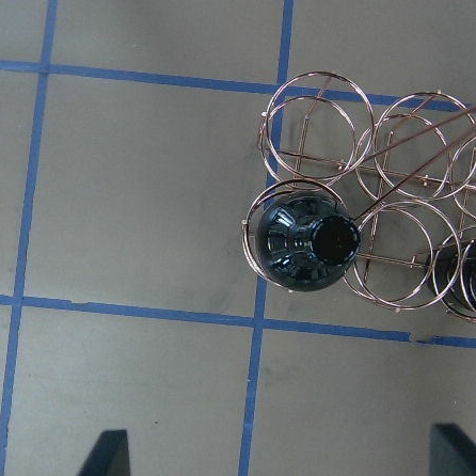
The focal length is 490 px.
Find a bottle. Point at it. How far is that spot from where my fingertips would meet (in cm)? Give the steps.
Where the fingertips would meet: pixel (276, 438), depth ≈ 16.0 cm
Bottle: pixel (306, 234), depth ≈ 25.7 cm
Forward = object depth − fingertip depth = 25.7 − 16.0 = 9.7 cm
Right of the fingertips ≈ 2.2 cm
Down from the fingertips ≈ -7.0 cm
Distance = √(forward² + right² + down²) = √(9.7² + 2.2² + (-7.0)²) = 12.2 cm
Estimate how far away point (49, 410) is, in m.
0.497
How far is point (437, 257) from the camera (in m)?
0.456
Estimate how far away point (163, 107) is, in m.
0.503
